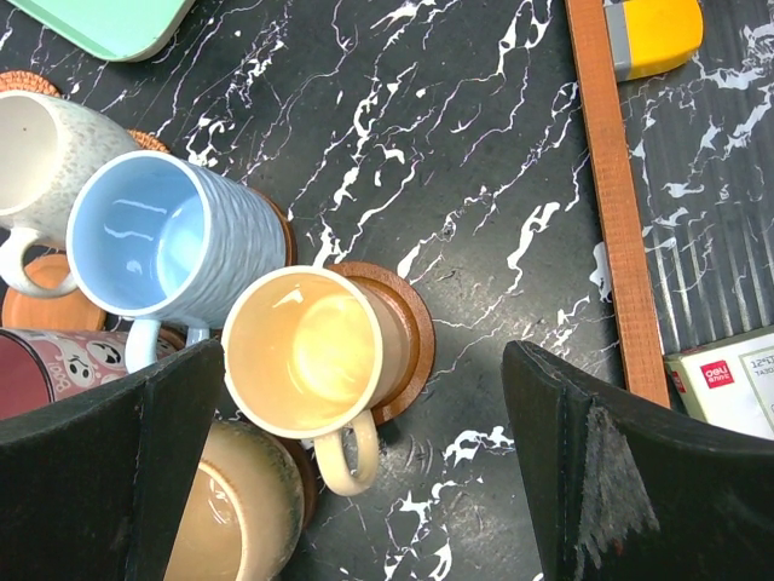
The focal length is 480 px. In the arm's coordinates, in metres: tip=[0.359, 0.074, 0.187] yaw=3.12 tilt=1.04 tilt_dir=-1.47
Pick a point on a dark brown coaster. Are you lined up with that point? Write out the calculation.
Dark brown coaster: pixel (377, 279)
Spot straight below the gripper: (420, 357)
Gap right in the picture ≈ -0.026 m
Gap up in the picture ≈ 0.050 m
Picture right, in the arm's axes = (cos(yaw), sin(yaw)) = (cos(3.12), sin(3.12)) = (-1.000, 0.022)
Picture up, in the arm's axes = (-sin(yaw), cos(yaw)) = (-0.022, -1.000)
Move = gap right × picture right + gap up × picture up = -0.026 × (-1.000, 0.022) + 0.050 × (-0.022, -1.000) = (0.025, -0.051) m
Goal = tip + move = (0.359, 0.074) + (0.025, -0.051) = (0.384, 0.023) m
Distance to move = √(0.025² + (-0.051)²) = 0.057 m
Lined up (within 0.02 m)? 0.057 ≥ 0.02, so no
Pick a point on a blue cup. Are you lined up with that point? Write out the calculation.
Blue cup: pixel (171, 239)
Spot straight below the gripper: (420, 357)
Gap right in the picture ≈ -0.175 m
Gap up in the picture ≈ 0.083 m
Picture right, in the arm's axes = (cos(yaw), sin(yaw)) = (cos(3.12), sin(3.12)) = (-1.000, 0.022)
Picture up, in the arm's axes = (-sin(yaw), cos(yaw)) = (-0.022, -1.000)
Move = gap right × picture right + gap up × picture up = -0.175 × (-1.000, 0.022) + 0.083 × (-0.022, -1.000) = (0.173, -0.087) m
Goal = tip + move = (0.359, 0.074) + (0.173, -0.087) = (0.532, -0.013) m
Distance to move = √(0.173² + (-0.087)²) = 0.194 m
Lined up (within 0.02 m)? 0.194 ≥ 0.02, so no
